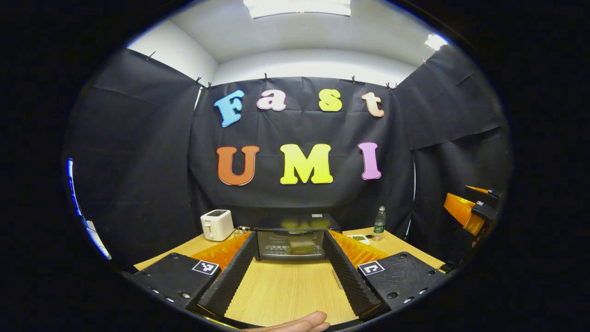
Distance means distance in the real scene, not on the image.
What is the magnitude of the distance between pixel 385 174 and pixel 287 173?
26.47 inches

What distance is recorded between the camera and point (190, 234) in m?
0.763

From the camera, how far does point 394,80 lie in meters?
0.980

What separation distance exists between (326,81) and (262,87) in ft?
1.727

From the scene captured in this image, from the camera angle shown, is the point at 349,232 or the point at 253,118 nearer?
the point at 349,232

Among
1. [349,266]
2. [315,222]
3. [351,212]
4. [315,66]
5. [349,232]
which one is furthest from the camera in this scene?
[315,66]

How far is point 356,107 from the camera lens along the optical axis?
3.067ft

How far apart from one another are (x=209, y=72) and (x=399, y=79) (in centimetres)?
205.3

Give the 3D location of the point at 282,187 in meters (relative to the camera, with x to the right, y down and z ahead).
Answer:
(-0.064, 0.122, 0.875)

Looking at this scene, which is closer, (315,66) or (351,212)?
(351,212)

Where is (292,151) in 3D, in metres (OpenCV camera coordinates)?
(-0.001, -0.125, 0.916)

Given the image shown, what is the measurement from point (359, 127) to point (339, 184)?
1.580ft

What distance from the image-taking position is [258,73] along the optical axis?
1078 millimetres

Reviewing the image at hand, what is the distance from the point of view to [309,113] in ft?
3.124

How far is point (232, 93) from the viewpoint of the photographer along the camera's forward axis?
38.30 inches

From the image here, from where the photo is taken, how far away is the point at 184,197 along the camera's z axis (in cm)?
79.2

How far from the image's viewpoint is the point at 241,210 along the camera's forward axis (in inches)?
33.75

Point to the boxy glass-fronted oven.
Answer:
[295, 239]
